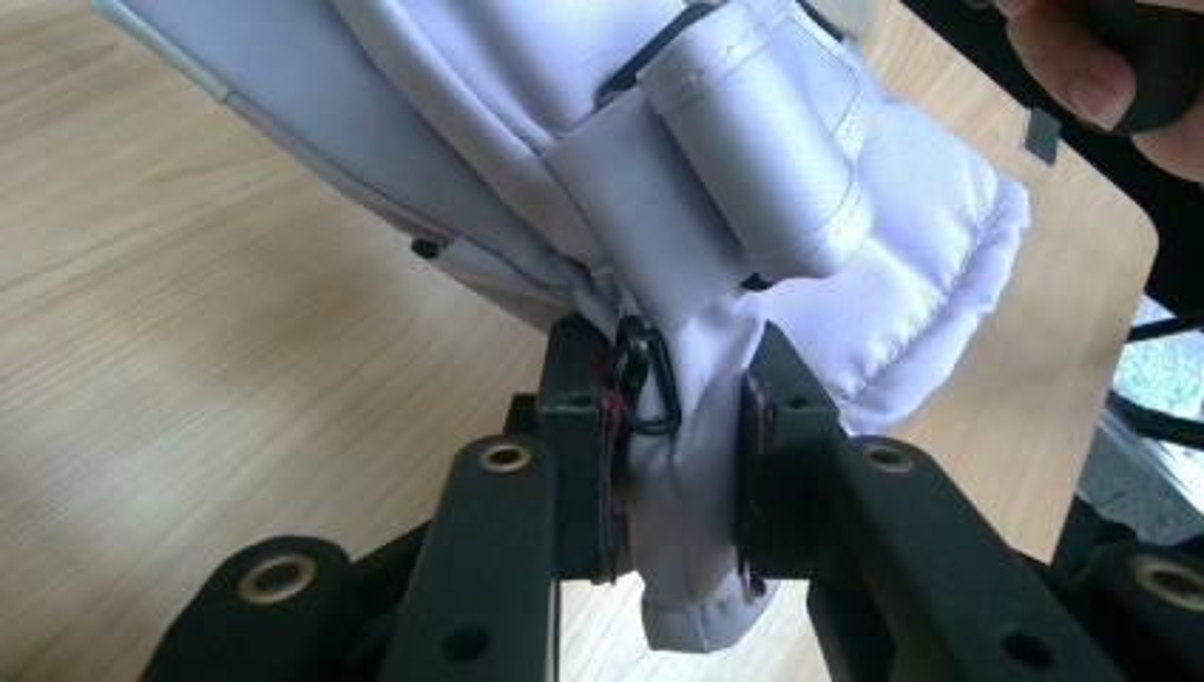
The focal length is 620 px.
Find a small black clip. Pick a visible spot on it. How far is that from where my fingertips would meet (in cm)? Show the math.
Where the fingertips would meet: pixel (654, 382), depth ≈ 11.4 cm
Small black clip: pixel (640, 353), depth ≈ 8.4 cm
Forward = object depth − fingertip depth = 8.4 − 11.4 = -3.0 cm
Right of the fingertips ≈ -0.4 cm
Down from the fingertips ≈ -0.6 cm
Total distance = √(forward² + right² + down²) = √((-3.0)² + (-0.4)² + (-0.6)²) = 3.1 cm
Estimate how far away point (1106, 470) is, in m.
1.085
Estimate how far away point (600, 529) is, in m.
0.081
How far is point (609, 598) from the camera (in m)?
0.203
